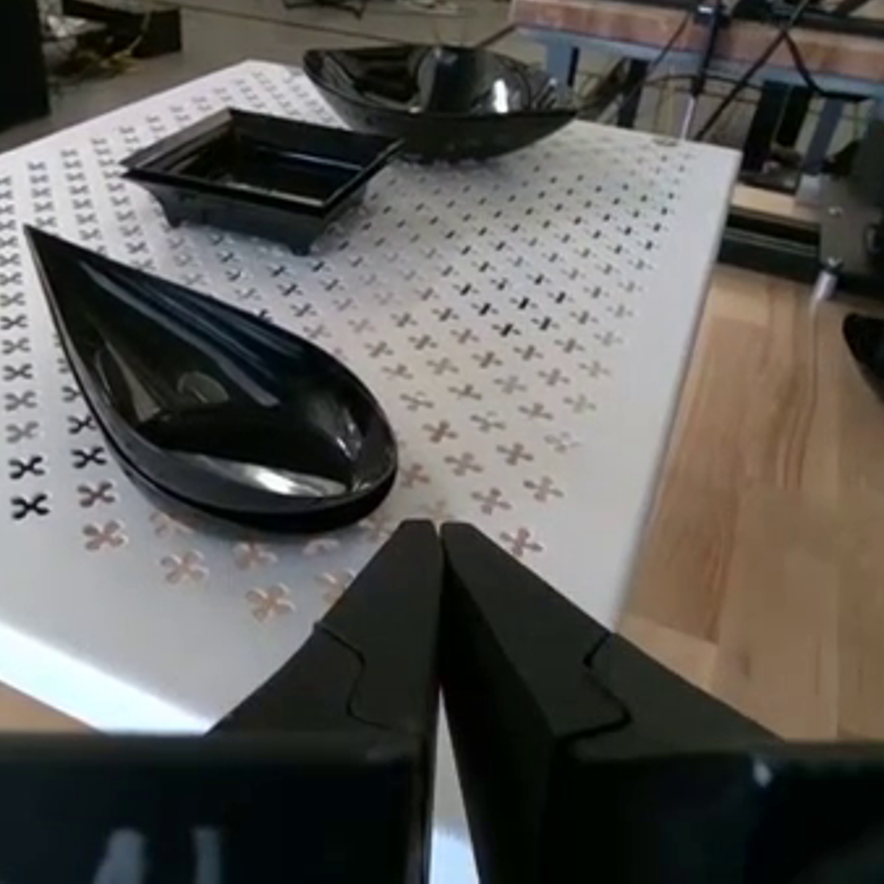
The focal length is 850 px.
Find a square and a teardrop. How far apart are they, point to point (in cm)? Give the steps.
Square: at (262, 166), depth ≈ 26.7 cm
Teardrop: at (215, 411), depth ≈ 16.3 cm
Gap in the image plane ≈ 7.9 cm
Depth gap = 26.7 - 16.3 = 10.4 cm
Straight-line distance = sqrt(gap in the image plane^2 + depth gap^2) = sqrt(7.9^2 + 10.4^2) = 13.1 cm
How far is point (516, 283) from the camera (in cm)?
23.7
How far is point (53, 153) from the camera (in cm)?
29.2
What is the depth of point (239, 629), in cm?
13.1
